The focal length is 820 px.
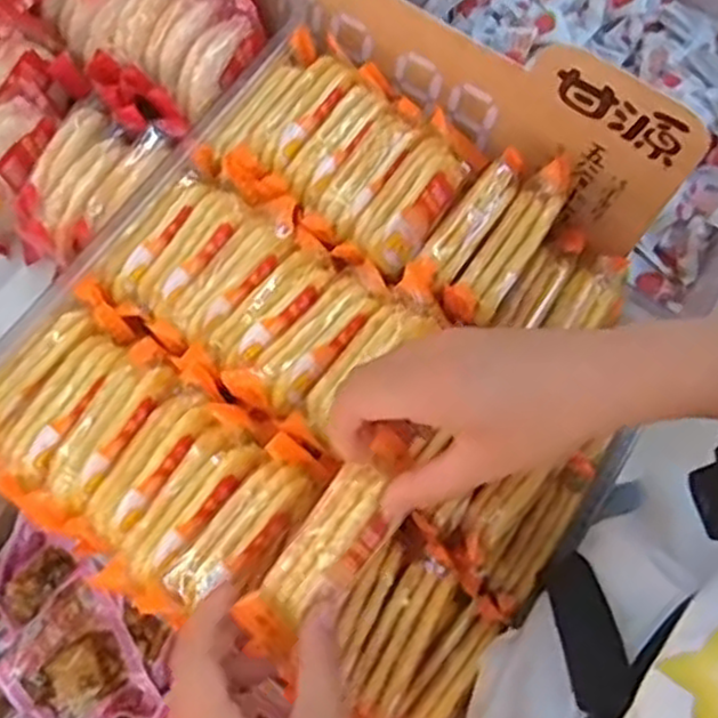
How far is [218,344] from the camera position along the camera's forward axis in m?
0.412

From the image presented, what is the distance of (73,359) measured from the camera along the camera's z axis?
15.97 inches

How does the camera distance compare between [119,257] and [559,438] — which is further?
[119,257]

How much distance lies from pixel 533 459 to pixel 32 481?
0.777 feet

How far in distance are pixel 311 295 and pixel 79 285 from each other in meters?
0.121

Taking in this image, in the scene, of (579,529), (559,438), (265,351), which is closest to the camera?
(559,438)

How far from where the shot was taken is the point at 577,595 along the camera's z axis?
0.388 m

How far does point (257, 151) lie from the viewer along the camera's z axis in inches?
17.72

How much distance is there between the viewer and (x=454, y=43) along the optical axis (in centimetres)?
43.7

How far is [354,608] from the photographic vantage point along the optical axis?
416 millimetres

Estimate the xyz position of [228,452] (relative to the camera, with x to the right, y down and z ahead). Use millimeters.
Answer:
(-63, 44, 399)

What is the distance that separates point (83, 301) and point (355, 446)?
16.8 centimetres

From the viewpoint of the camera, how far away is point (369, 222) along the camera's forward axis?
0.440m

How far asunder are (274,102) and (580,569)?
0.964 ft

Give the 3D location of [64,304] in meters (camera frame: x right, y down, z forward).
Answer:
(-0.153, -0.029, 0.419)

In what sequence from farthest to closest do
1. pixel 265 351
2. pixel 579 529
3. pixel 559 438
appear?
pixel 579 529 → pixel 265 351 → pixel 559 438

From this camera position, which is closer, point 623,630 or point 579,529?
point 623,630

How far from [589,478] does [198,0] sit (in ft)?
1.156

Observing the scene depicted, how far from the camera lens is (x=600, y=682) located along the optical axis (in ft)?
1.186

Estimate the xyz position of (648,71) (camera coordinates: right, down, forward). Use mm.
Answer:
(224, -223, 618)

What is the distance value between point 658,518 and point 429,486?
0.153 metres

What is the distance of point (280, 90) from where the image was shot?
45.1 centimetres

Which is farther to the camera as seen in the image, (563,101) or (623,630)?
(563,101)
